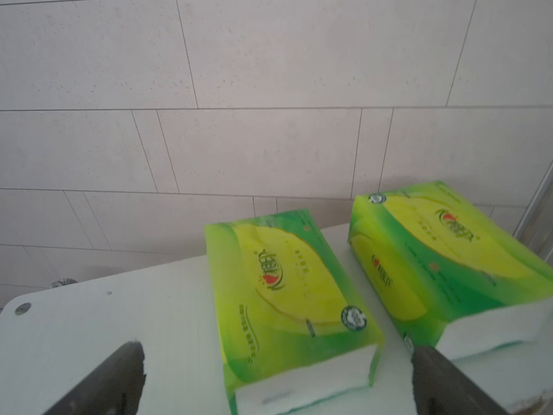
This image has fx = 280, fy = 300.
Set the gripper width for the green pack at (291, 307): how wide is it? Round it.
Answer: 10 cm
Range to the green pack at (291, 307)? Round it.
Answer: 19 cm
